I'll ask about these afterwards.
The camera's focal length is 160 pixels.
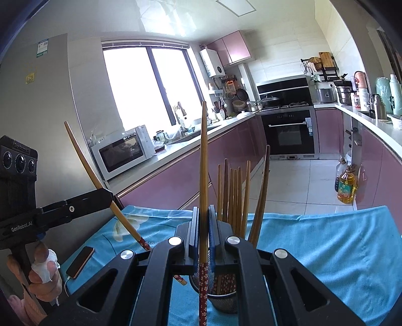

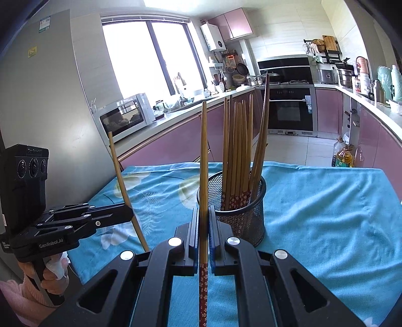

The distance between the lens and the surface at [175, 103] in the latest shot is 1.53 m.
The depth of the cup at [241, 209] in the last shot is 0.16 m.
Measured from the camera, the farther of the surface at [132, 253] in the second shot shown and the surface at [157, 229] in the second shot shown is the surface at [157, 229] in the second shot shown.
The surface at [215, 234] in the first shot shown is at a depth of 0.08 m.
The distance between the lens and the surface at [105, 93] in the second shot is 1.02 m.
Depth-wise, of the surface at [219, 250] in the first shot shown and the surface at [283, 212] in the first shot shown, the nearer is the surface at [219, 250] in the first shot shown.
